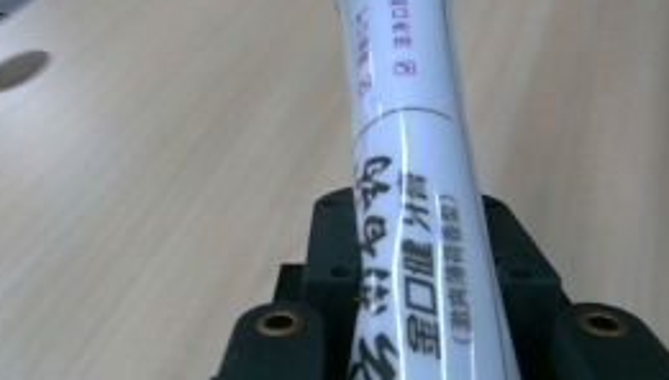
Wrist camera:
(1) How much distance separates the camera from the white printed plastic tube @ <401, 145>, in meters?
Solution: 0.080 meters
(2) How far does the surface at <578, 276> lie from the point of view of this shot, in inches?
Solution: 6.8 inches
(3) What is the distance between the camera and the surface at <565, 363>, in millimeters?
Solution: 65 millimeters
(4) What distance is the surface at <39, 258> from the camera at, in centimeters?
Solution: 23.7 centimeters
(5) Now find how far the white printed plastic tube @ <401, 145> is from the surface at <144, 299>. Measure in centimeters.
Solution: 15.7 centimeters
